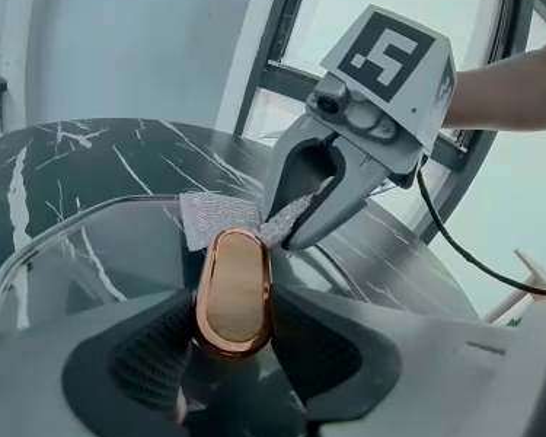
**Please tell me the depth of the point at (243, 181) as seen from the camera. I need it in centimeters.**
It's 34.6 centimeters away.

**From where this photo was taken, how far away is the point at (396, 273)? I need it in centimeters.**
Somewhere near 30.1 centimeters.

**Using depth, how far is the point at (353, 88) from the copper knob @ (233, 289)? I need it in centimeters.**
I'd say 15.3 centimeters.

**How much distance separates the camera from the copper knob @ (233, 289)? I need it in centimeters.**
I'd say 11.4 centimeters.

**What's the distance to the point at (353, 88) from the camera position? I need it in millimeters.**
139 millimeters from the camera.

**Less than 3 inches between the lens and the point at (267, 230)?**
no

